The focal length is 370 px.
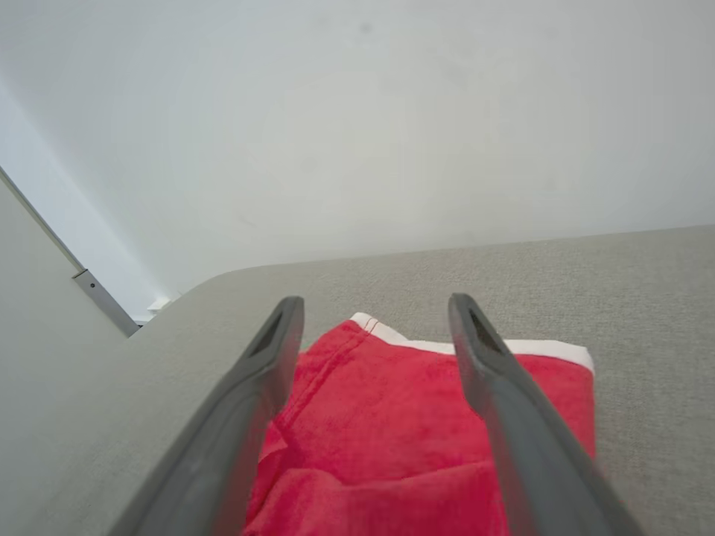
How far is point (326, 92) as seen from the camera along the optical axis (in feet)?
1.80

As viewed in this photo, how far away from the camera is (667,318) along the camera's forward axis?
0.663 feet

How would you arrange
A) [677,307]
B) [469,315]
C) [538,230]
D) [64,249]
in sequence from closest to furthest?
[469,315]
[677,307]
[538,230]
[64,249]

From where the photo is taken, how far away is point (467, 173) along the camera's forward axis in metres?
0.50

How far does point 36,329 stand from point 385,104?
105.9cm

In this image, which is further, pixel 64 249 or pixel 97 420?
pixel 64 249

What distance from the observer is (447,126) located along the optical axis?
0.49 m

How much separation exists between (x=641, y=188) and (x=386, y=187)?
13.36 inches

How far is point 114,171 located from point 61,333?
47.5cm

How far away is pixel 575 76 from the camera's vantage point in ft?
1.28

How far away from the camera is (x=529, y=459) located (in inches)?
2.32

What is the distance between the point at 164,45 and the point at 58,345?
0.84 m

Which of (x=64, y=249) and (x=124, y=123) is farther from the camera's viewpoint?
(x=64, y=249)

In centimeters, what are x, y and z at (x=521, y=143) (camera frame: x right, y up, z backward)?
(20.4, 15.7, -45.0)

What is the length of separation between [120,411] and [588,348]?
45.2cm

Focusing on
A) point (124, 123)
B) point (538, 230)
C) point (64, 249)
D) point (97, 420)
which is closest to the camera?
point (97, 420)

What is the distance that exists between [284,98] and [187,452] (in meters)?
0.61

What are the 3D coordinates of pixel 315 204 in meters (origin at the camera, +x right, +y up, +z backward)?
(-0.075, 0.113, -0.668)

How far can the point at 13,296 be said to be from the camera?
94.9 centimetres

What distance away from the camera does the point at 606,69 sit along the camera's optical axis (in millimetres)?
373

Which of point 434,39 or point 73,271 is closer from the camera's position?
point 434,39

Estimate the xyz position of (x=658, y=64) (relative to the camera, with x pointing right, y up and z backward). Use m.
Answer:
(0.303, 0.208, -0.348)

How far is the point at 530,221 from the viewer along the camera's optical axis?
19.38 inches
